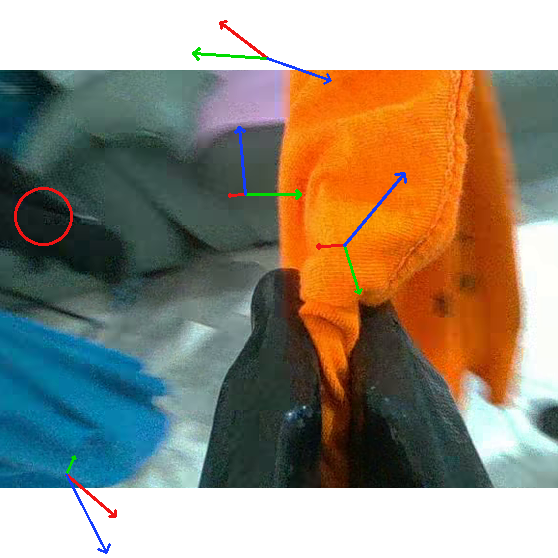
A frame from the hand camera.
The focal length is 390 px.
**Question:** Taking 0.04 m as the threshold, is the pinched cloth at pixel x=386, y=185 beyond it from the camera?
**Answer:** Yes

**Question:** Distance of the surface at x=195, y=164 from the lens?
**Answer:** 0.847 m

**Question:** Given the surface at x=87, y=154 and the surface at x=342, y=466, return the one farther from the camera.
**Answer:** The surface at x=87, y=154

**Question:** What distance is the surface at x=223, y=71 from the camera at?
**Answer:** 0.994 m

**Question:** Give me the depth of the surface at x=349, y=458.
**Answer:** 0.066 m

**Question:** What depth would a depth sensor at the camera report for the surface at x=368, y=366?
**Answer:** 0.062 m

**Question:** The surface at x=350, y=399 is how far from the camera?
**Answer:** 0.065 m

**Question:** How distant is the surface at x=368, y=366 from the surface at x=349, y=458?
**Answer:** 0.017 m

